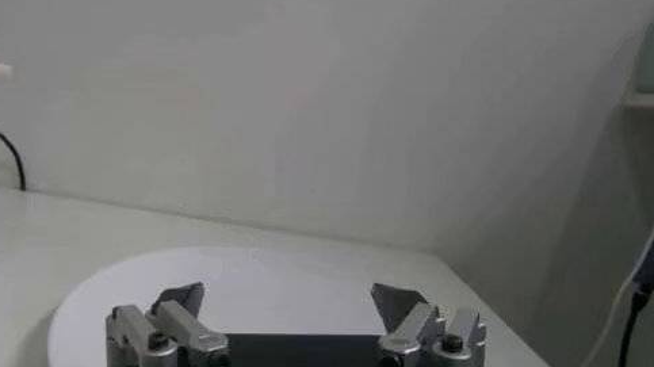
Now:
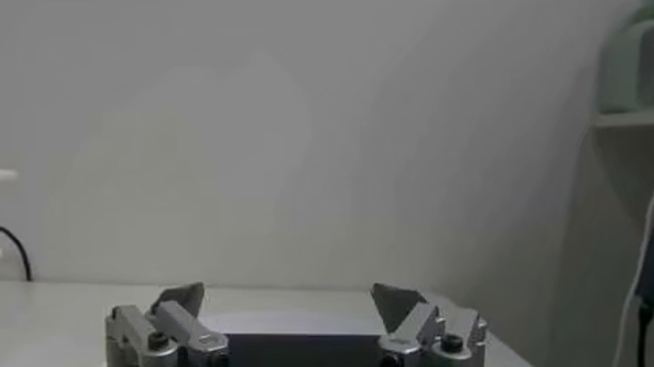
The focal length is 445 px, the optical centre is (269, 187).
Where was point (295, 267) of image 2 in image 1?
[293, 210]
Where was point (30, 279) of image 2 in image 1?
[24, 188]
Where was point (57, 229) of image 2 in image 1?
[55, 141]
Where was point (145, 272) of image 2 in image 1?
[141, 196]
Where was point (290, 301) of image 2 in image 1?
[284, 243]
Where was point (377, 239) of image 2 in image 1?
[380, 192]
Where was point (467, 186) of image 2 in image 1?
[481, 150]
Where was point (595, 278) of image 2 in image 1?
[591, 259]
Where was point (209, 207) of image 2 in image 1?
[213, 138]
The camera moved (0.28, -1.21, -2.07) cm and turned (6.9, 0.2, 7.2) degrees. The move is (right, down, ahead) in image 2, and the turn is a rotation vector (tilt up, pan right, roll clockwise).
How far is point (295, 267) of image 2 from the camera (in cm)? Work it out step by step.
In image 1: (293, 210)
Lens distortion: small
Corrected for the turn = (293, 210) rotated by (-6.9, -0.2, -7.2) degrees = (298, 261)
Shift in y = 261 - 267 = -6 px, too small to triangulate
Depth by eye ~ 69.3 cm
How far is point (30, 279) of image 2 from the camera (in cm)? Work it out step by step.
In image 1: (24, 188)
Lens distortion: small
Corrected for the turn = (24, 188) rotated by (-6.9, -0.2, -7.2) degrees = (25, 273)
Shift in y = 273 - 279 = -6 px, too small to triangulate
Depth by eye ~ 66.7 cm
